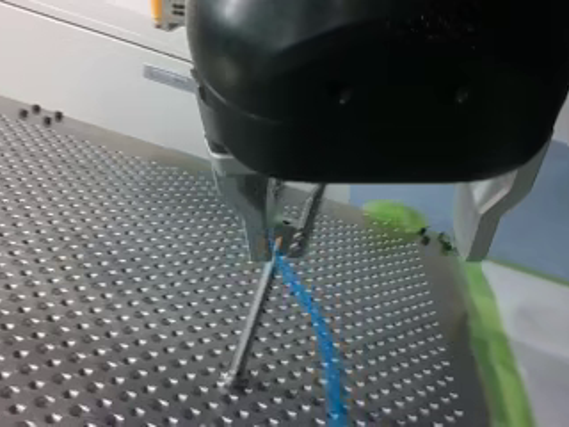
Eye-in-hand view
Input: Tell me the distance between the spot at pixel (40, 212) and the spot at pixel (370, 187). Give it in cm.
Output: 52.3 cm
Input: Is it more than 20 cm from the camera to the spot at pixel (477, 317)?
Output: Yes
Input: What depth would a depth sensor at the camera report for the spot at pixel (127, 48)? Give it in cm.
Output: 113.8 cm
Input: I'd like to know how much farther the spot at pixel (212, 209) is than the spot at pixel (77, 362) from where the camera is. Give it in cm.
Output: 25.2 cm
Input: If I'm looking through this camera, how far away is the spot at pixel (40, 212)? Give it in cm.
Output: 49.6 cm
